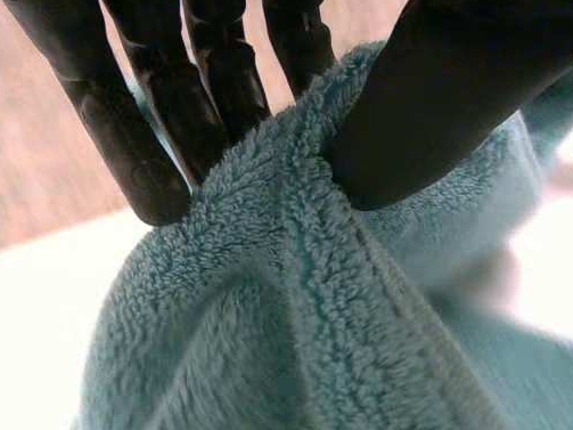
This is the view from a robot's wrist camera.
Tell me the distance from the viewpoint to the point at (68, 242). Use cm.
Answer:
About 63.0 cm.
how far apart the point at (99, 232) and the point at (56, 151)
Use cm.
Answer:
That's roughly 14.5 cm.
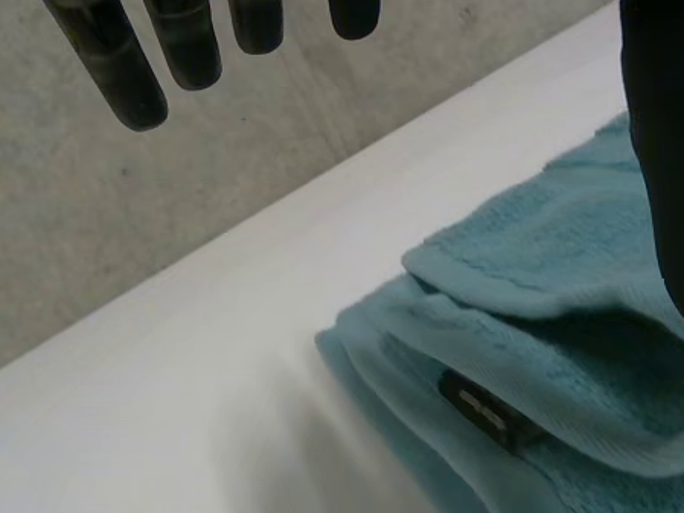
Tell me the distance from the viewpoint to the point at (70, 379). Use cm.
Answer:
About 48.6 cm.
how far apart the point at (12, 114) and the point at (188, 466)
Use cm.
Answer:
That's roughly 40.1 cm.
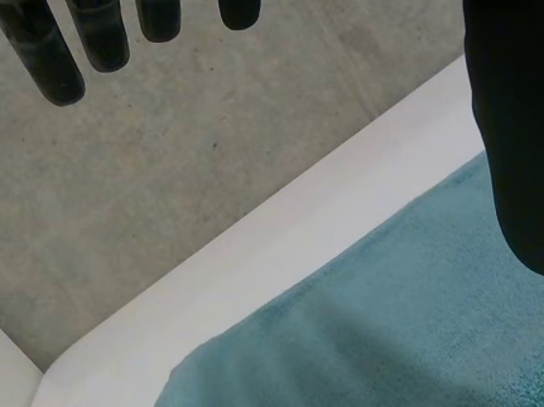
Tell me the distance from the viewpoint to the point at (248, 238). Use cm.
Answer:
About 59.2 cm.
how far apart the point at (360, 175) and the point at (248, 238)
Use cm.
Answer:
That's roughly 15.1 cm.
